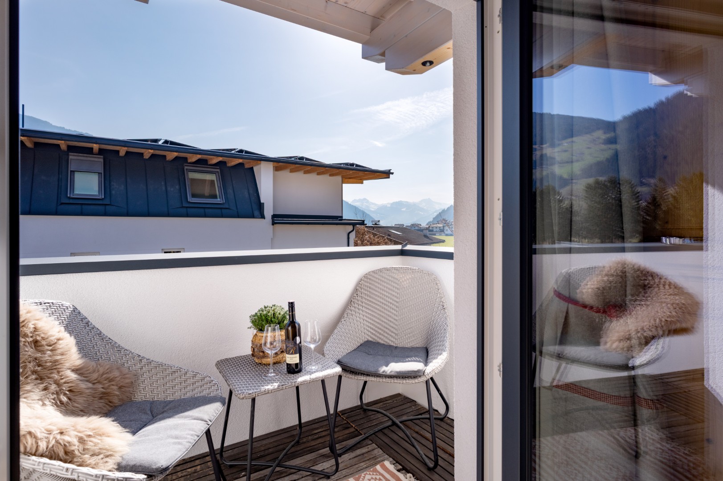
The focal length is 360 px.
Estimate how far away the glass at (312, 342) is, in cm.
167.2
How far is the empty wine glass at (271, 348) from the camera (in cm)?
159.7
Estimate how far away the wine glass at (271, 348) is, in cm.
159.7
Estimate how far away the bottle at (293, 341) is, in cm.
164.3
